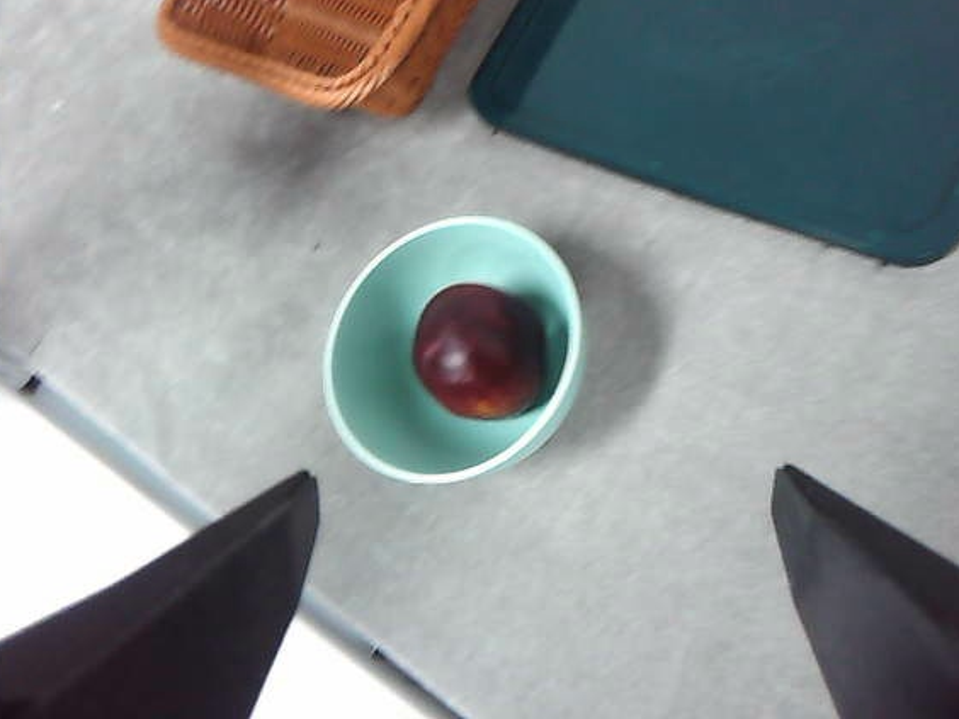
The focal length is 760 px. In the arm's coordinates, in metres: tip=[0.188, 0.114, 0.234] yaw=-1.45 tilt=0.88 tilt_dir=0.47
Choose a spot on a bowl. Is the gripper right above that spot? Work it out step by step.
Bowl: at (371, 345)
Going straight down, the gripper lands at: (749, 602)
Gap right in the picture ~ -0.160 m
Gap up in the picture ~ 0.116 m
Picture right, in the arm's axes = (cos(yaw), sin(yaw)) = (cos(-1.45), sin(-1.45)) = (0.121, -0.993)
Picture up, in the arm's axes = (-sin(yaw), cos(yaw)) = (0.993, 0.121)
Move = gap right * picture right + gap up * picture up = -0.160 * (0.121, -0.993) + 0.116 * (0.993, 0.121) = (0.096, 0.173) m
New position = tip + move = (0.188, 0.114) + (0.096, 0.173) = (0.284, 0.287) m
Distance to move = sqrt(0.096**2 + 0.173**2) = 0.198 m
Lined up (within 0.02 m)? 0.198 >= 0.02, so no
